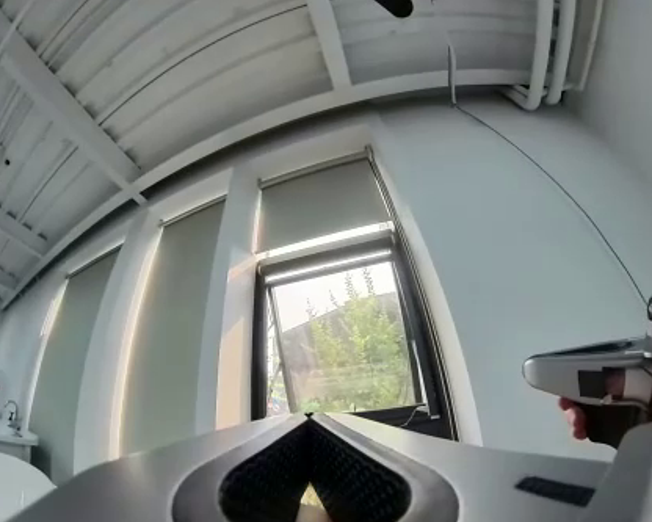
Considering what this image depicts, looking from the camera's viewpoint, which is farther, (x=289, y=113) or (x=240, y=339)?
(x=289, y=113)

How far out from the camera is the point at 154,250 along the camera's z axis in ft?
5.080

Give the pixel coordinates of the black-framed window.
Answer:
(340, 342)

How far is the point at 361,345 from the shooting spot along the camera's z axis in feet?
3.744

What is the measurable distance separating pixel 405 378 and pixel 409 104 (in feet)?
5.449

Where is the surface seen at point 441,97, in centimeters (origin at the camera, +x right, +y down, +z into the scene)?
(77.5, -112.0, 140.4)

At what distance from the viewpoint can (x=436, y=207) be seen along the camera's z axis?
0.882 m

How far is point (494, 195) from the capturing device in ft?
2.825

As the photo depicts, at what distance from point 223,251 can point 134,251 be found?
37.65 inches

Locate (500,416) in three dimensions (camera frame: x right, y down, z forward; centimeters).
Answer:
(46.0, 38.0, 45.3)

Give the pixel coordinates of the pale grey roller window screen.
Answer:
(317, 201)

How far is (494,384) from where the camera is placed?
0.503m

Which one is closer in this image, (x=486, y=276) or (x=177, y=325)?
(x=486, y=276)

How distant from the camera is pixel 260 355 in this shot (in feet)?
3.133

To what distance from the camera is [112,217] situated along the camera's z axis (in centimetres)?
180.3

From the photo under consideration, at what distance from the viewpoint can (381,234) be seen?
1.144 metres

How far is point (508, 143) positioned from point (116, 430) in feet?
8.548

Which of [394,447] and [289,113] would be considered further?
[289,113]

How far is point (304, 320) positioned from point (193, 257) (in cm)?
81.5
